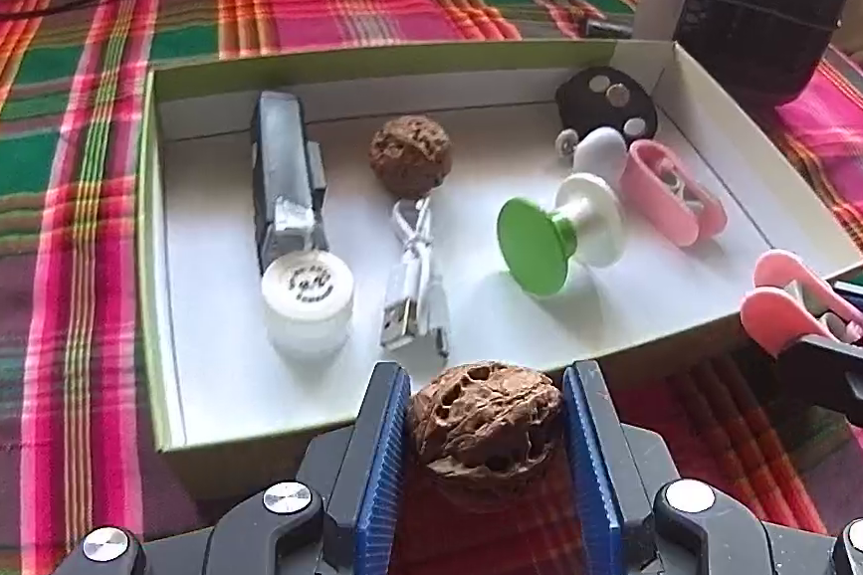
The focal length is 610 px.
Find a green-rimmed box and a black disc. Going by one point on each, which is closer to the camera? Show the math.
Green-rimmed box: at (206, 449), depth ~ 11.4 cm
Black disc: at (605, 104), depth ~ 25.7 cm
Comparison: 11.4 < 25.7
Answer: green-rimmed box
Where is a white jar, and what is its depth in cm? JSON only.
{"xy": [309, 297], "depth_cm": 16.3}
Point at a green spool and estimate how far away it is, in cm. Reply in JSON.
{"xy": [553, 240], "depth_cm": 18.6}
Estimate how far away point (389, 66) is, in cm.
23.4
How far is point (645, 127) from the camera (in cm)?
25.7
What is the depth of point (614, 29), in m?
0.343
